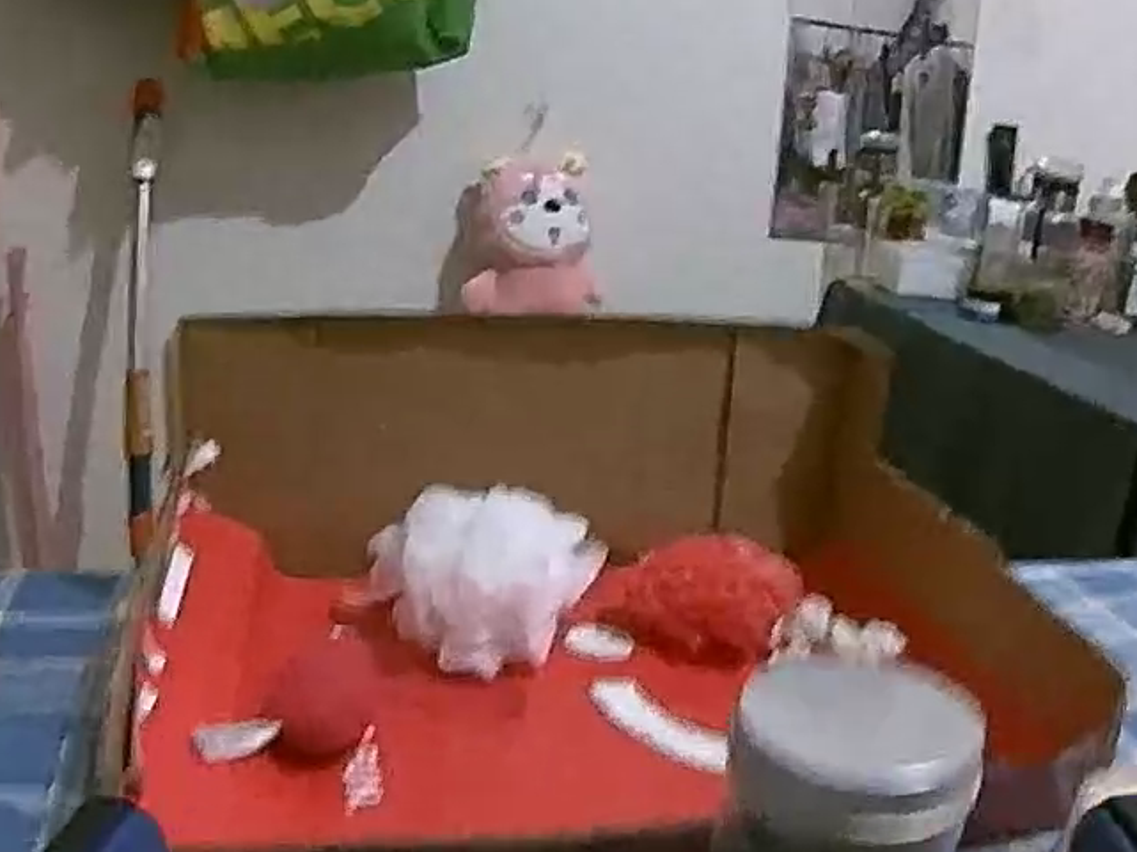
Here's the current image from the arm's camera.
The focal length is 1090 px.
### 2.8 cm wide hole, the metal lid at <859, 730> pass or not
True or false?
False

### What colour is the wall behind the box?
Off-white or light grey

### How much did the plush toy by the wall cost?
The photo doesn't show a price for the plush toy, so I can't tell.

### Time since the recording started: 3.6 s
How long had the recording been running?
The recording had been running for 3.6 s.

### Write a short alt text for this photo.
An open cardboard box with a red bottom holds a few soft, round items and small white pieces, with a plush toy behind it.

